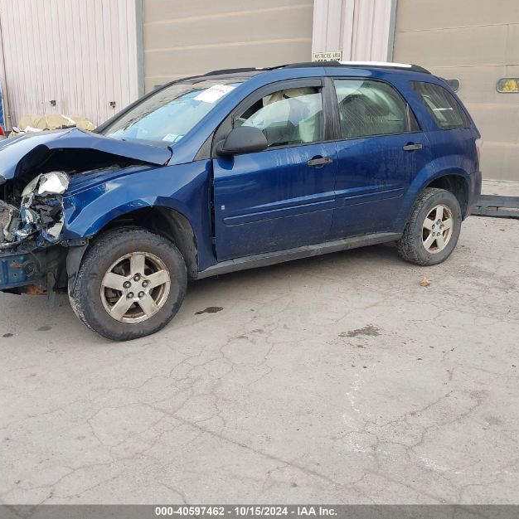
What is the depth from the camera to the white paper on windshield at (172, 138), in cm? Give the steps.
Edge pixels: (162, 140), (185, 134)
True span across the view ≈ 16.9 cm
Apparent span = √((185 - 162)² + (140 - 134)²) = 24 px
Focal length ≈ 580 px
Depth = focal length · true span / apparent span = 580 · 16.9 / 24 = 408.4 cm
